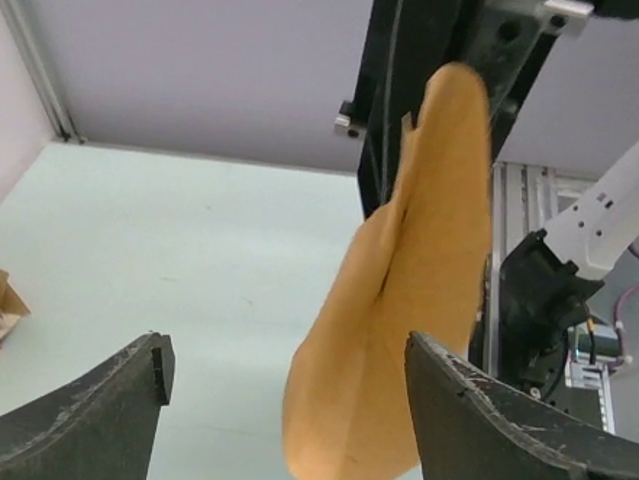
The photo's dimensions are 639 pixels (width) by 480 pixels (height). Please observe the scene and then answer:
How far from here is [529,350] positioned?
0.639 meters

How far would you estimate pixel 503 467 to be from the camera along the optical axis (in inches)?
3.27

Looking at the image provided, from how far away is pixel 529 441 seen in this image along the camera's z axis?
7.9cm

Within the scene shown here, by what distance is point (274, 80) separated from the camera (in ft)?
2.824

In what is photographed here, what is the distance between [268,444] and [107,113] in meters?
0.652

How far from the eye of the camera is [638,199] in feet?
1.655

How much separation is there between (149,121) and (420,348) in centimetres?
90.8

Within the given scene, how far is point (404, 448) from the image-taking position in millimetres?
176

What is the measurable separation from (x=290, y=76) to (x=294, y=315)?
14.48 inches

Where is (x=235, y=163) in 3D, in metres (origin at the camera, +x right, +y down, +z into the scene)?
(-0.134, -0.121, 0.899)

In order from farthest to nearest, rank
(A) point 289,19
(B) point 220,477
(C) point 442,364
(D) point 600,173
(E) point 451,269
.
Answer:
(D) point 600,173 > (A) point 289,19 > (B) point 220,477 > (E) point 451,269 > (C) point 442,364

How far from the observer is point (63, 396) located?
98 mm

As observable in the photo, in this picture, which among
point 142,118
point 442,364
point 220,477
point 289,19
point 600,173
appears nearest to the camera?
point 442,364

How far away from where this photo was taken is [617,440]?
0.270 feet

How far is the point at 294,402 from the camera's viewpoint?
0.173 metres

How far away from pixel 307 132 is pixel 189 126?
0.668ft

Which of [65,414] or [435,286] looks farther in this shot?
[435,286]

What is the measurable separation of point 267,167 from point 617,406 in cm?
57.2

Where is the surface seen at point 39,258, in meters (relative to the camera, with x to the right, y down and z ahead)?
(-0.389, 0.026, 0.765)

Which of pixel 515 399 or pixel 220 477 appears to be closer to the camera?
pixel 515 399

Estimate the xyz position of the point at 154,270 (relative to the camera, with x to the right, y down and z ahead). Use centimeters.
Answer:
(-22.2, 4.1, 75.0)

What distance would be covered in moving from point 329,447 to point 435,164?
95 mm

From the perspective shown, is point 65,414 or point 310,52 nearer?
point 65,414
